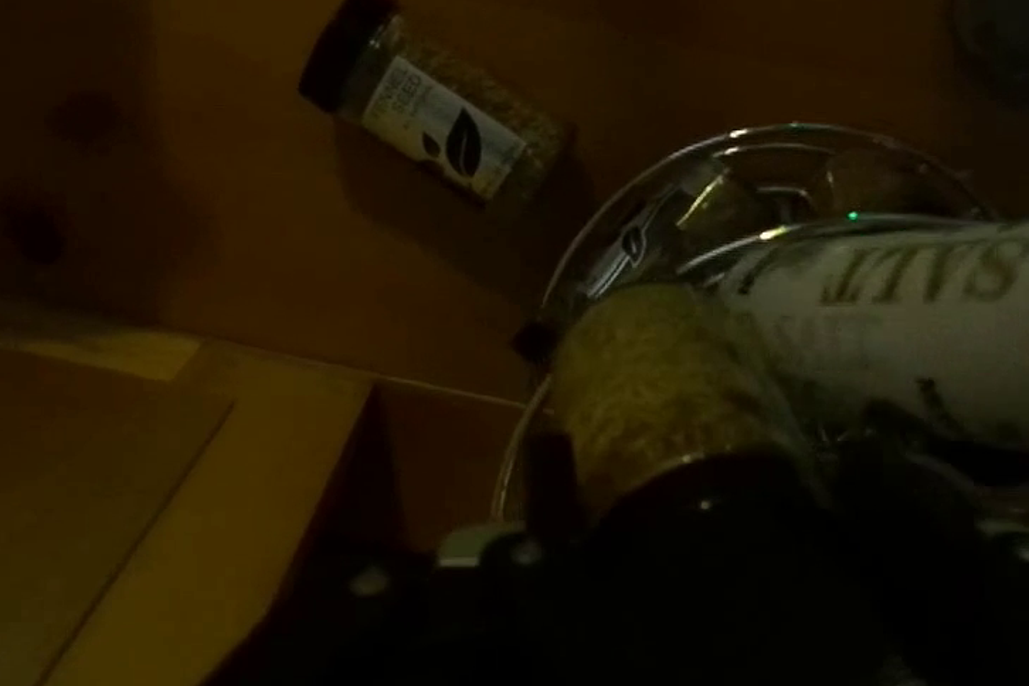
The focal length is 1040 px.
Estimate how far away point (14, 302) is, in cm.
43.2
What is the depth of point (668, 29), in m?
0.373
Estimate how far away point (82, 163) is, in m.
0.411
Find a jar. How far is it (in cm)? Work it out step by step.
Pixel: (442, 112)
Endpoints: (322, 33), (552, 170)
Size in the image = sqrt((552 - 322)**2 + (170 - 33)**2) = 268 px
Physical size ~ 8.9 cm
Depth = focal length * physical size / size in the image = 1040 * 8.9 / 268 = 34.5 cm
